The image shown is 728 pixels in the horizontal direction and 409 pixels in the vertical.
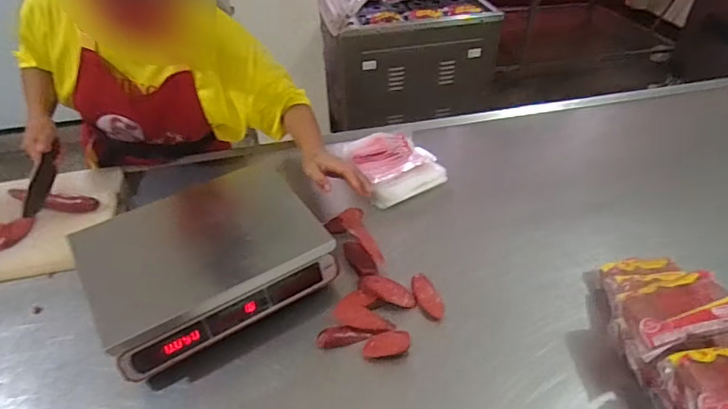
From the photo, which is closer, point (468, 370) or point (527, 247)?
point (468, 370)

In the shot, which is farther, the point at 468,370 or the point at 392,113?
the point at 392,113

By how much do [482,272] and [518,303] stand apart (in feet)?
0.28

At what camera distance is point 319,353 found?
704 mm

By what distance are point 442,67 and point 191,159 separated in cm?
110.3

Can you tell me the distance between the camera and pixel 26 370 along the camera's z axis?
2.277ft

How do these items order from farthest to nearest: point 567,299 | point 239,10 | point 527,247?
point 239,10 > point 527,247 > point 567,299

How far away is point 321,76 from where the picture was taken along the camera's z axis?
1.88 meters

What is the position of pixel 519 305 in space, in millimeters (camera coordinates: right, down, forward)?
(255, 166, 764)

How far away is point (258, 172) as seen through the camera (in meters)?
0.84

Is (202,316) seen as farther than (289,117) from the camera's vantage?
No

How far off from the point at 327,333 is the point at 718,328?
51.6 cm

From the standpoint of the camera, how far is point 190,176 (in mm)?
1099

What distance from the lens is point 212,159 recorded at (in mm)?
1115

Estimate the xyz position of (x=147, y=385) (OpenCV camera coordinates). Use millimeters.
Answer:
(-311, 262, 661)

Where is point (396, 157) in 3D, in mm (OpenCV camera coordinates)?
(68, -94, 984)

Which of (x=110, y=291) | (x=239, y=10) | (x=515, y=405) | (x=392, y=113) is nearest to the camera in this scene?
(x=515, y=405)

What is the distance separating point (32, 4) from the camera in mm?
882

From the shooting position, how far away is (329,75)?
2.44 meters

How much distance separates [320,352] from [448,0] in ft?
5.88

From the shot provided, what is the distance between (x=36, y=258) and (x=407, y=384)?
0.74 meters

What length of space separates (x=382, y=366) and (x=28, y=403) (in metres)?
0.51

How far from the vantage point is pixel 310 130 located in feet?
3.22
